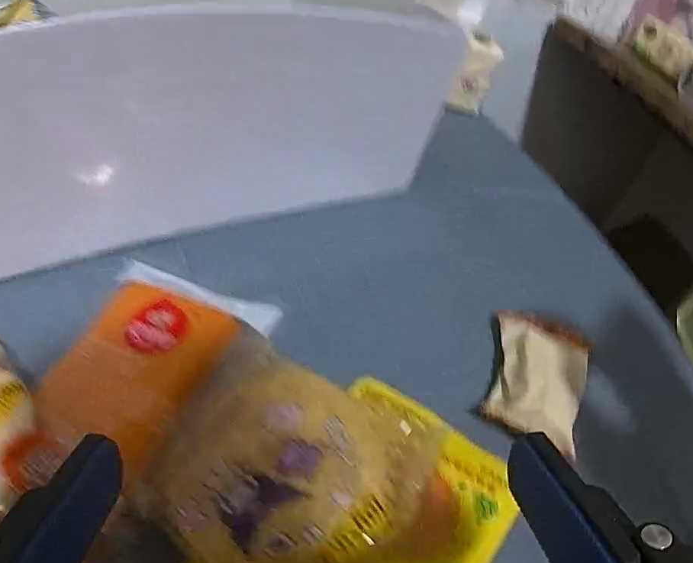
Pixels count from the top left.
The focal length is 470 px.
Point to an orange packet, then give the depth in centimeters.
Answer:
[137, 360], 15.8 centimetres
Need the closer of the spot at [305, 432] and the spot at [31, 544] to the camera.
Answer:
the spot at [31, 544]
